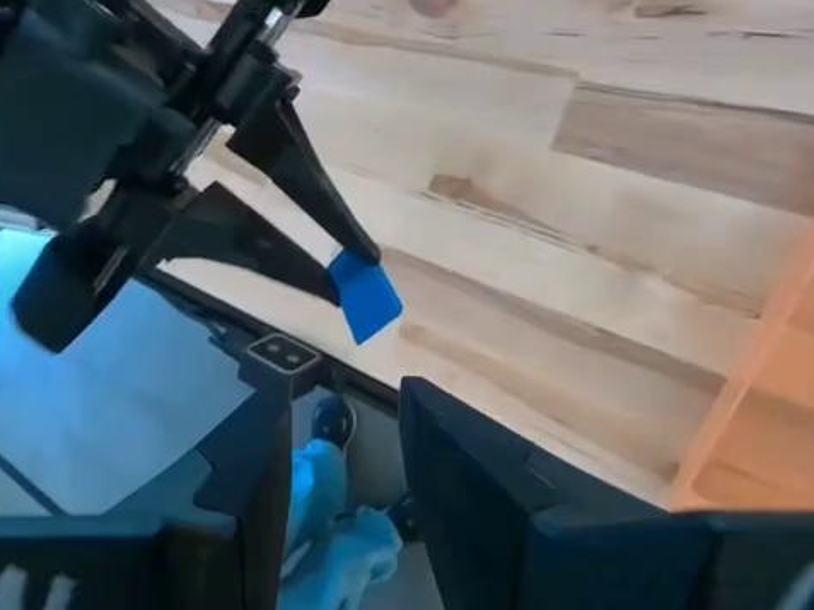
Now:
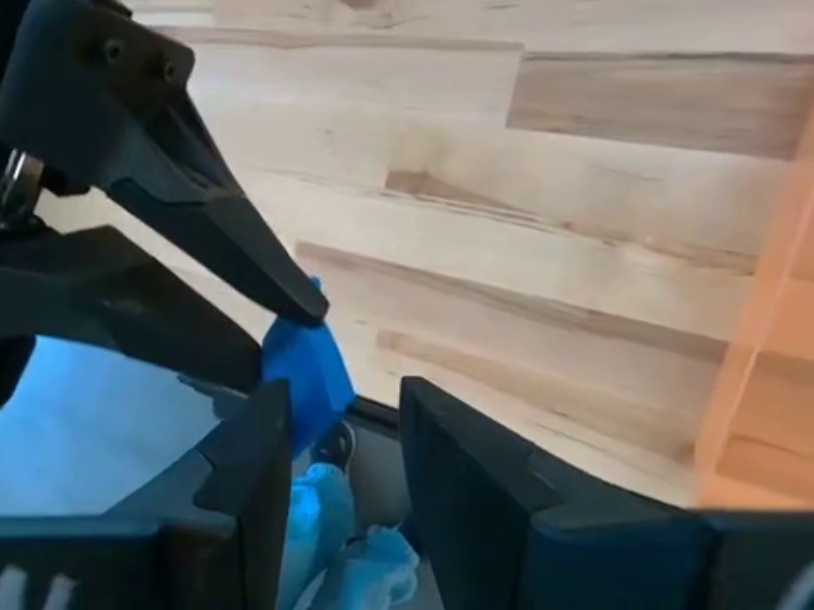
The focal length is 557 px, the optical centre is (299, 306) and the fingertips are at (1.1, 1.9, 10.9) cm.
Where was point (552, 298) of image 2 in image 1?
[567, 313]
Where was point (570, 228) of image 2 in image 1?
[596, 251]
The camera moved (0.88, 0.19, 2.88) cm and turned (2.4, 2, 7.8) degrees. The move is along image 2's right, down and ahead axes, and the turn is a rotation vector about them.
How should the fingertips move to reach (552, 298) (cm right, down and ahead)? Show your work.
Match in image 1: (567, 313)
Lens distortion: small
Without the rotation = (567, 313) rotated by (-2.4, -2, -7.8) degrees = (544, 301)
Parallax in x = 544 - 552 = -8 px, too small to triangulate
Depth by eye ~ 30.9 cm
Right of the camera = (x - centre x) * depth / focal length = (552 - 299) * 30.9 / 557 = 14.0 cm
Down from the camera = (y - centre y) * depth / focal length = (298 - 306) * 30.9 / 557 = -0.4 cm
From the fingertips = (right, down, depth) - fingertips = (14.0, -0.4, 30.9) - (1.1, 1.9, 10.9) = (12.9, -2.3, 20.0) cm
Between the fingers? no
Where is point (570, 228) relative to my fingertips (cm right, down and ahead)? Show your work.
Match in image 1: (596, 251)
Lens distortion: small
Without the rotation = (596, 251) rotated by (-2.4, -2, -7.8) degrees = (562, 238)
Parallax in y = 238 - 228 = 10 px
Pixels from centre = 238 - 306 = -68 px
Depth = (focal length * move down - pixels from centre * move ahead) / parallax = (557 * 0.19 - (-68) * 2.88) / 10 = (105.83 - (-195.84)) / 10 = 301.67 / 10 = 30.2 cm
Right of the camera = (x - centre x) * depth / focal length = (570 - 299) * 30.2 / 557 = 14.7 cm
Down from the camera = (y - centre y) * depth / focal length = (228 - 306) * 30.2 / 557 = -4.2 cm
From the fingertips = (right, down, depth) - fingertips = (14.7, -4.2, 30.2) - (1.1, 1.9, 10.9) = (13.6, -6.1, 19.3) cm
Between the fingers? no
